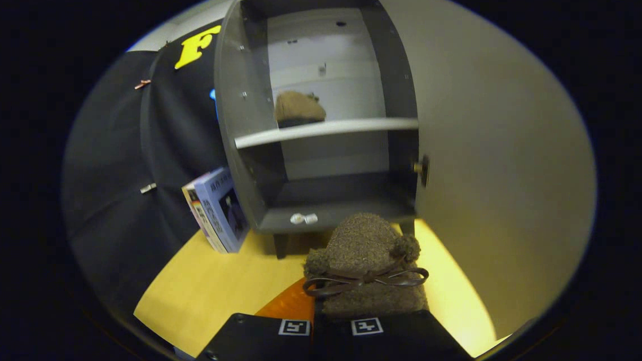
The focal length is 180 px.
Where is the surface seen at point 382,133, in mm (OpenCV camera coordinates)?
(189, -170, 542)

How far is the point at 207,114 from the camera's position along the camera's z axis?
23.31 inches

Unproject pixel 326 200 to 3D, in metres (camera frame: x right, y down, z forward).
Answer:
(0.014, 0.053, 0.428)

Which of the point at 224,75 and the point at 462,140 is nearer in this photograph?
the point at 462,140

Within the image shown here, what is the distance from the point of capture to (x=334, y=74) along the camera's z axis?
1.584 ft

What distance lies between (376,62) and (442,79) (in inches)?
15.69

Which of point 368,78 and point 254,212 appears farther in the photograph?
point 368,78

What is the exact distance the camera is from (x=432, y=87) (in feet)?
0.647

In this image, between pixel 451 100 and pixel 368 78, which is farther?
pixel 368 78

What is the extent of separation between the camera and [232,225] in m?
0.452

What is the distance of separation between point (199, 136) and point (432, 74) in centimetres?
77.0

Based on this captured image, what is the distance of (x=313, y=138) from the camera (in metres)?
0.566

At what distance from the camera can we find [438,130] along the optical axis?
219 mm

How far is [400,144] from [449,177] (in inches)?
8.91

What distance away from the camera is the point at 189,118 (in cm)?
58.4

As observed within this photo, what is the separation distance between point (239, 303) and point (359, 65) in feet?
2.544

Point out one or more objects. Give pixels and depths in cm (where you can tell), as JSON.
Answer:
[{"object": "furry shoe", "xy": [366, 254]}, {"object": "box", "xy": [218, 209], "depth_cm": 39.8}, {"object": "door", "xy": [496, 170]}, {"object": "shelf", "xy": [326, 129], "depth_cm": 29.9}]

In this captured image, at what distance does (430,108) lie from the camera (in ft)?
0.735
